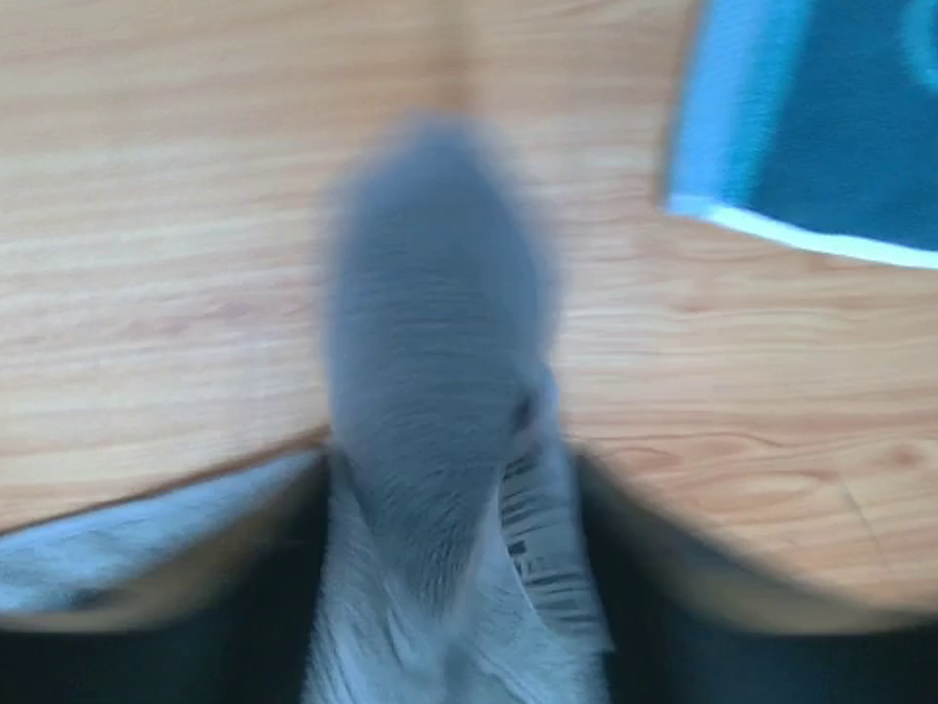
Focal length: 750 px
How far sideways must you move the gripper to be aligned with the blue towel at 884,103?
Right 4.6 inches.
Tell me the along-axis distance from the gripper's tips to the blue towel at 884,103.
4.1 inches.
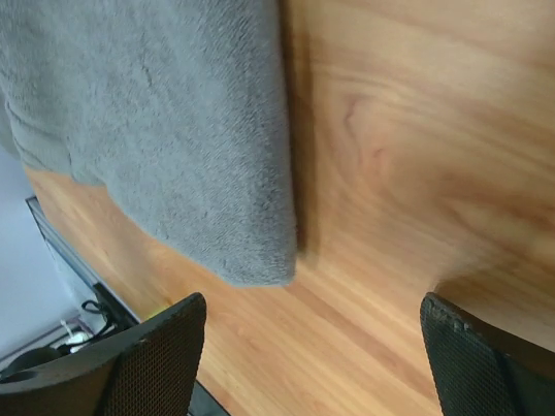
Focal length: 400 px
How far sideways must you move the gripper to be aligned with the grey terry-cloth towel at 151,100?
Left 3.1 inches.
Tell me the along-axis distance from the gripper's tips to the grey terry-cloth towel at 151,100.
3.7 inches.
